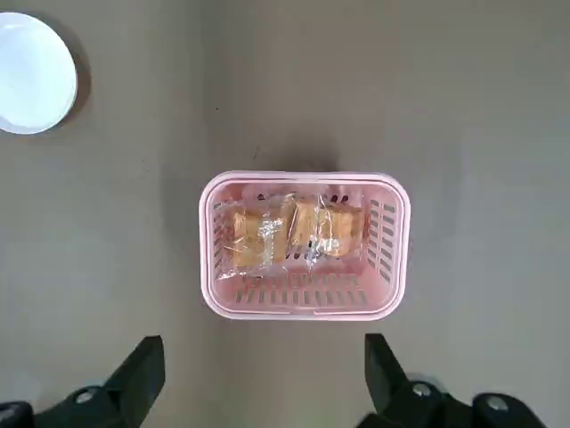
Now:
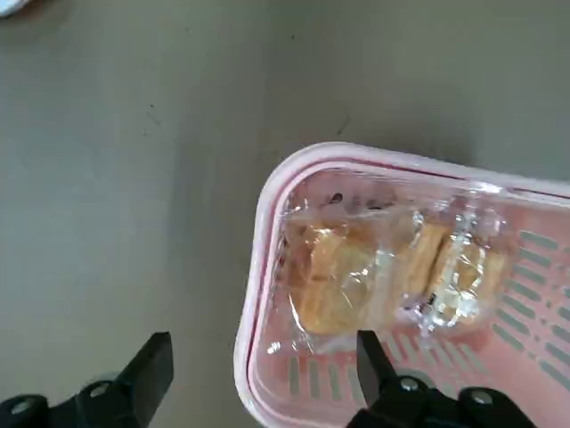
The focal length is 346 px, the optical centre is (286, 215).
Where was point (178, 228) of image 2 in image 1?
[170, 229]
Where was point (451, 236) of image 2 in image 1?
[315, 208]
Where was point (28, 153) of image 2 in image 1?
[75, 198]
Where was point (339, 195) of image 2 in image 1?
[261, 195]
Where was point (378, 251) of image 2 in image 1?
[264, 221]
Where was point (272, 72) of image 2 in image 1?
[210, 129]
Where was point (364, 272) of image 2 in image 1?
[260, 231]
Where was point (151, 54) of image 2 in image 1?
[139, 130]
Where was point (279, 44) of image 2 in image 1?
[210, 113]
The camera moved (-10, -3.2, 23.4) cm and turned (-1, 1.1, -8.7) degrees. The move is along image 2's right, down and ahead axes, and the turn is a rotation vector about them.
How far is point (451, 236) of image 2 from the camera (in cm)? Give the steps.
Match in image 1: (315, 208)
Lens distortion: small
Corrected for the turn = (315, 208) rotated by (1, -1.1, 8.7) degrees = (310, 206)
Parallax in x = 310 - 451 = -141 px
Pixels from centre = 310 - 286 = 24 px
Depth = (focal length × move right - pixels from centre × move ahead) / parallax = (346 × (-10) - 24 × 23.4) / (-141) = (-3460 - 561.6) / (-141) = -4021.6 / (-141) = 28.5 cm
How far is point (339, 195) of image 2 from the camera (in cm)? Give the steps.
Match in image 1: (261, 195)
Lens distortion: small
Corrected for the turn = (261, 195) rotated by (1, -1.1, 8.7) degrees = (258, 185)
Parallax in x = 258 - 339 = -81 px
Pixels from centre = 258 - 286 = -28 px
Depth = (focal length × move right - pixels from centre × move ahead) / parallax = (346 × (-10) - (-28) × 23.4) / (-81) = (-3460 - (-655.2)) / (-81) = -2804.8 / (-81) = 34.6 cm
